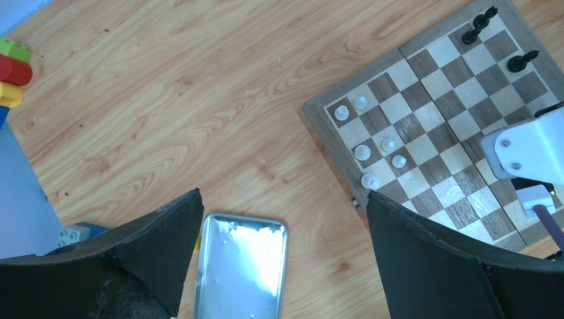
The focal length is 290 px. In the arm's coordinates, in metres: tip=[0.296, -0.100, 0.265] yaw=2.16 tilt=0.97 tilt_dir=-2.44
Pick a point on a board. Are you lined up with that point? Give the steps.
Board: pixel (441, 90)
Going straight down, the gripper lands at: (314, 187)
Offset right in the picture ≈ 0.161 m
Offset up in the picture ≈ 0.124 m
Picture right, in the arm's axes = (cos(yaw), sin(yaw)) = (cos(2.16), sin(2.16)) = (-0.556, 0.831)
Picture up, in the arm's axes = (-sin(yaw), cos(yaw)) = (-0.831, -0.556)
Move = offset right · picture right + offset up · picture up = 0.161 · (-0.556, 0.831) + 0.124 · (-0.831, -0.556) = (-0.193, 0.065) m
Target = tip + move = (0.296, -0.100) + (-0.193, 0.065) = (0.103, -0.035) m
Distance to move = √((-0.193)² + 0.065²) = 0.204 m
Lined up (within 0.02 m)? 0.204 ≥ 0.02, so no
